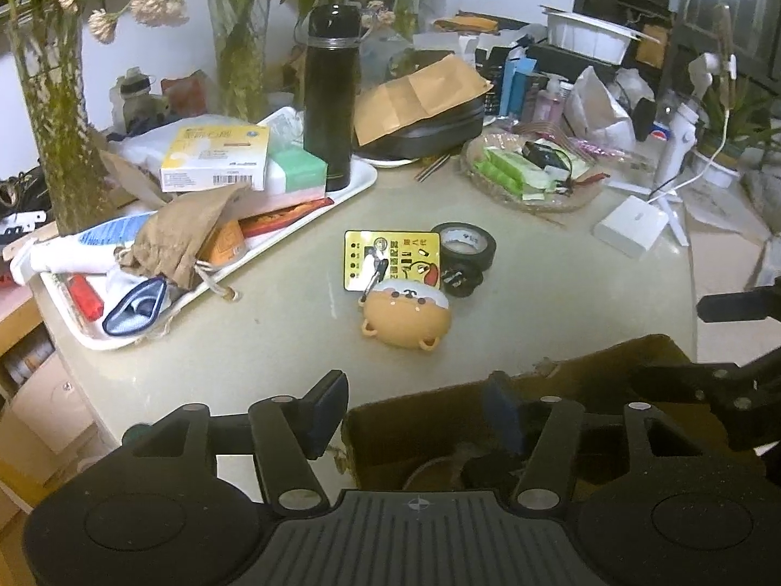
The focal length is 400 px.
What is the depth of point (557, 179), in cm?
57.8
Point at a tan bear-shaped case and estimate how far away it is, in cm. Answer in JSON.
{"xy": [407, 318], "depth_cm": 30.3}
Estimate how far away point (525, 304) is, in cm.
38.7
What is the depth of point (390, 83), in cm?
54.1
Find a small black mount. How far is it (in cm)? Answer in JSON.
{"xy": [461, 280], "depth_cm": 37.4}
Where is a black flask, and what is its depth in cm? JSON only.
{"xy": [331, 94], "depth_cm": 43.4}
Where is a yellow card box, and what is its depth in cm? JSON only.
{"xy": [390, 258], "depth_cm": 35.3}
